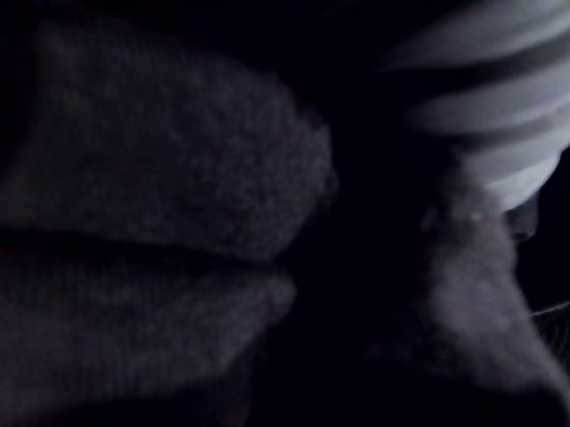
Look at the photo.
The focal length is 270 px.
[request] Tell me the distance between the camera and point (74, 139).
[A] 6.6 centimetres
[B] 3.5 centimetres
[reply] [A]
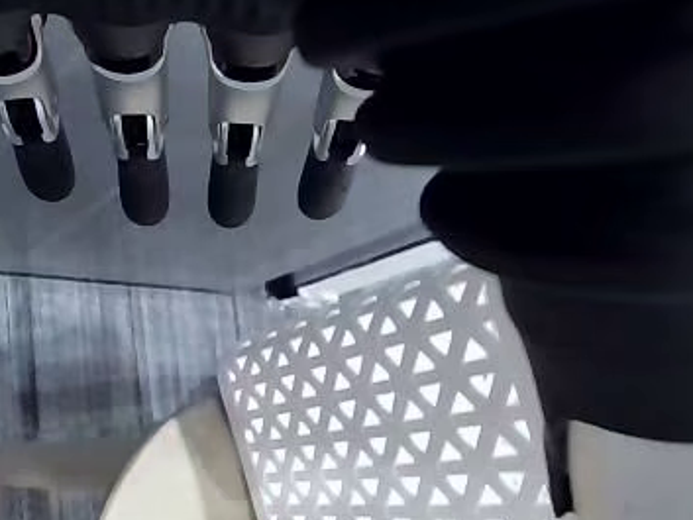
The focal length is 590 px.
[request] Tell me the distance between the camera and the basket wall at (405, 497).
[A] 7.1 centimetres
[B] 11.3 centimetres
[C] 28.1 centimetres
[D] 17.8 centimetres
[reply] [D]
